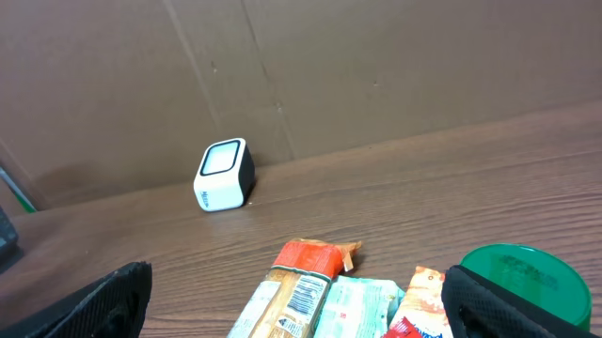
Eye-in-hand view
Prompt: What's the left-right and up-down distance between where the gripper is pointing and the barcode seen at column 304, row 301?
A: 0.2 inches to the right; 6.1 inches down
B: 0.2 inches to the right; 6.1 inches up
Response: A

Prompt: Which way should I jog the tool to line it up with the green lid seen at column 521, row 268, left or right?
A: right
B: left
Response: A

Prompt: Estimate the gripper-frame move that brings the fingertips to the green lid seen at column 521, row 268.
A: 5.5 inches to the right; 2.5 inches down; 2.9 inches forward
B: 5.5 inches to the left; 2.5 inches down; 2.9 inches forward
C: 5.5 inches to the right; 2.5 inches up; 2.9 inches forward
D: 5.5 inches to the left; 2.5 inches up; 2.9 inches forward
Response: A

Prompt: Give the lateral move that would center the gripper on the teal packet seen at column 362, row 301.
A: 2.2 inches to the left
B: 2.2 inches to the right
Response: B

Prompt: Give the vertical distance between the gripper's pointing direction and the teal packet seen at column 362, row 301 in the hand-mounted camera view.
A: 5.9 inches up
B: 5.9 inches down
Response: B

